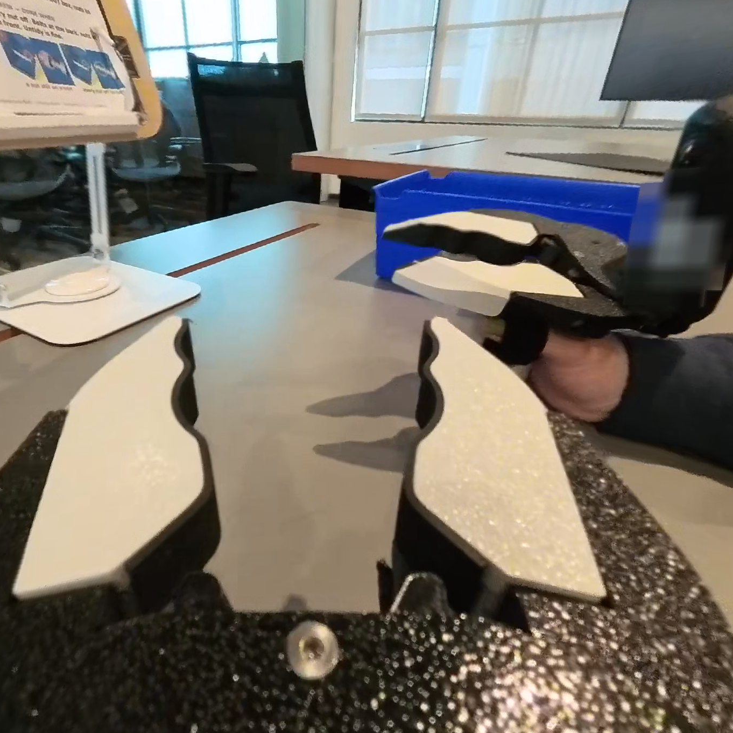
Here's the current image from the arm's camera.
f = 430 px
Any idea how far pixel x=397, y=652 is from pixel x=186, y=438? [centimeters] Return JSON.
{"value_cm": 5.0}
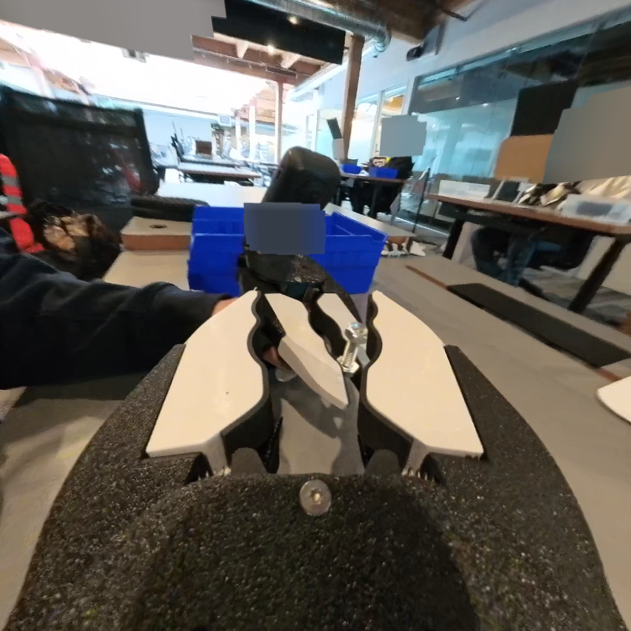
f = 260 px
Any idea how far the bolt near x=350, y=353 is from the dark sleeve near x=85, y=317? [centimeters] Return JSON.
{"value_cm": 23.0}
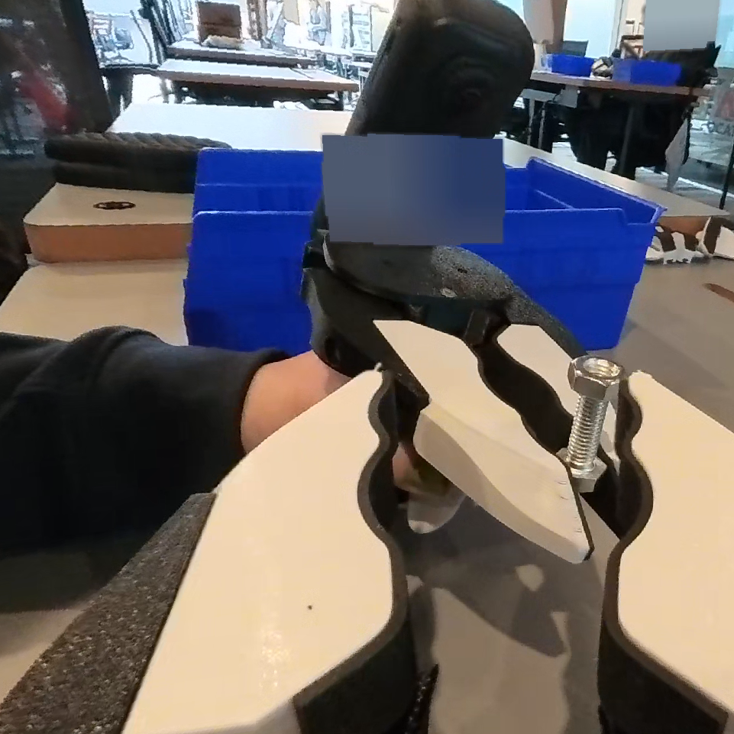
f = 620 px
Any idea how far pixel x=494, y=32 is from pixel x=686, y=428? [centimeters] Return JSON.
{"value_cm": 14.5}
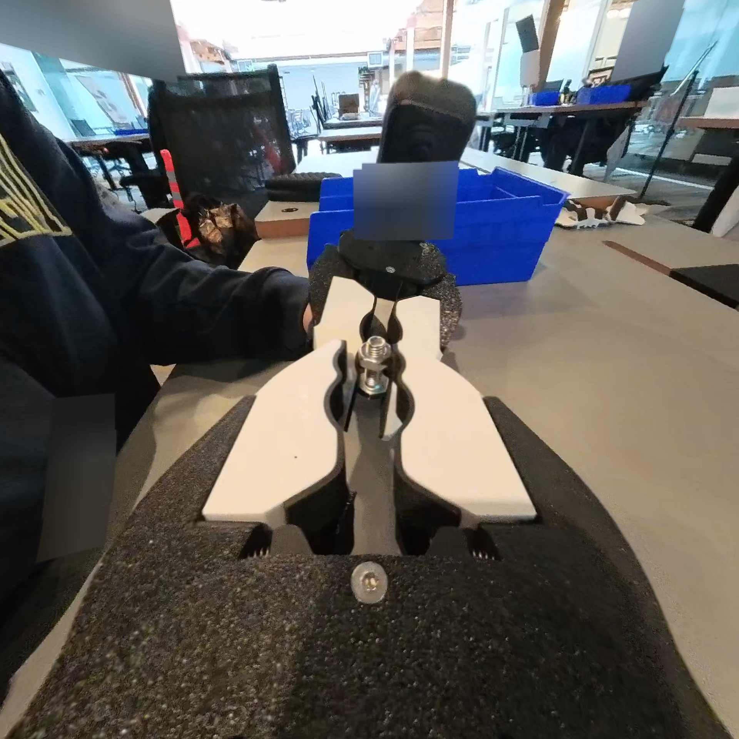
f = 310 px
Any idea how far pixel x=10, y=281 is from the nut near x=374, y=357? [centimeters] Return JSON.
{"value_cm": 21.0}
